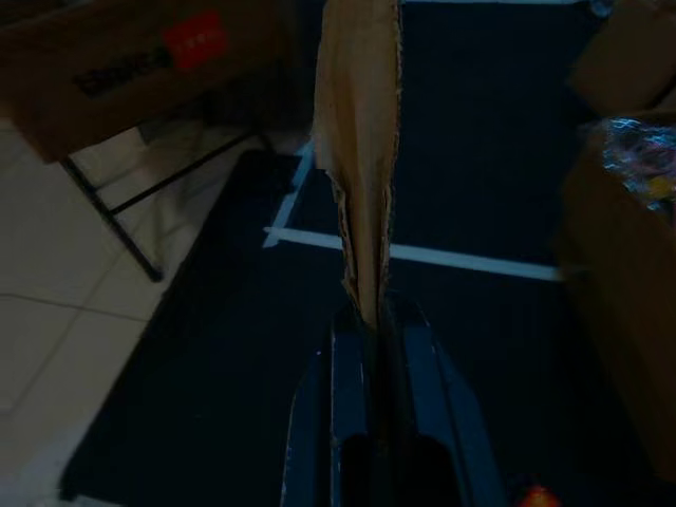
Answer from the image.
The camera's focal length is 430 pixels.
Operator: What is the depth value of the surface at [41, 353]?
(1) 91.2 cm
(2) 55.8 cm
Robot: 1
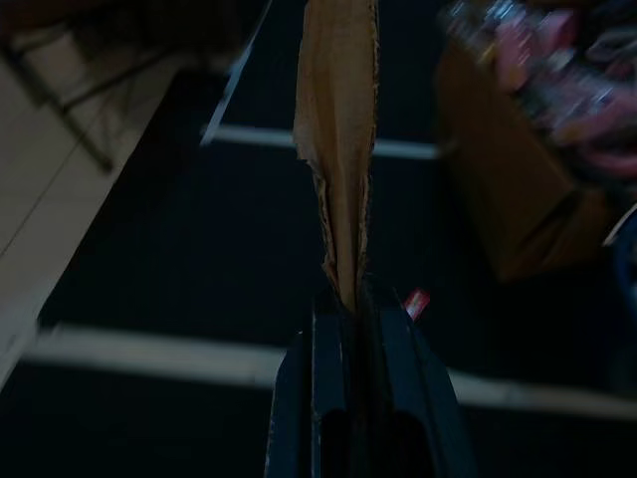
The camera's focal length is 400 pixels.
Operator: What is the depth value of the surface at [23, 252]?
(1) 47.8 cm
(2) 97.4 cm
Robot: 2
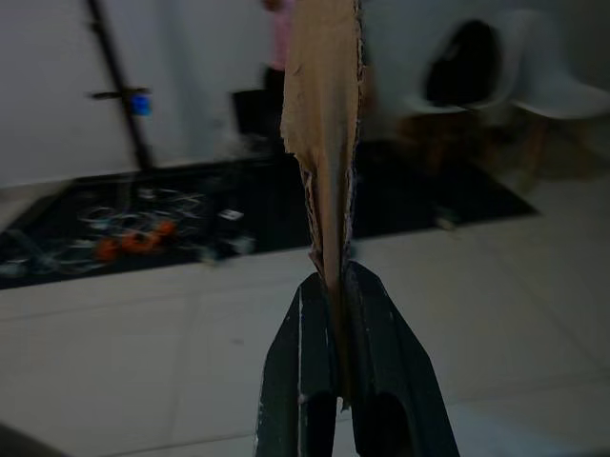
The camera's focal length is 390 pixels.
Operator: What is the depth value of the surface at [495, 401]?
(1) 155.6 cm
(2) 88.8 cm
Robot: 2
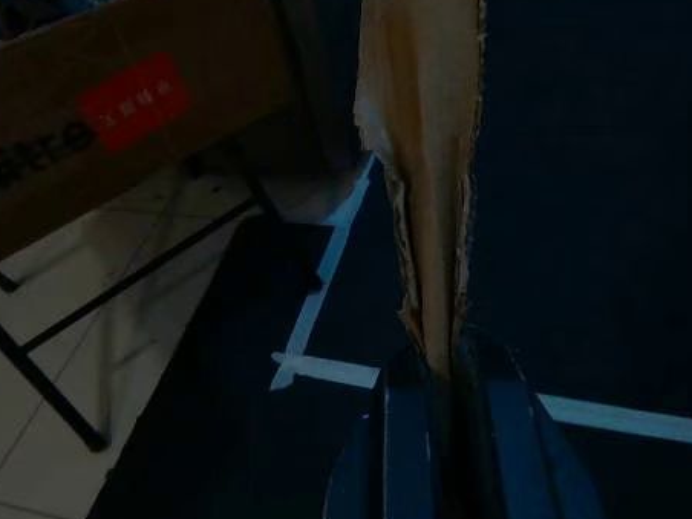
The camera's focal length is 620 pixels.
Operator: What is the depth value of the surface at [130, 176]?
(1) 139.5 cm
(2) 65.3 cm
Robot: 2
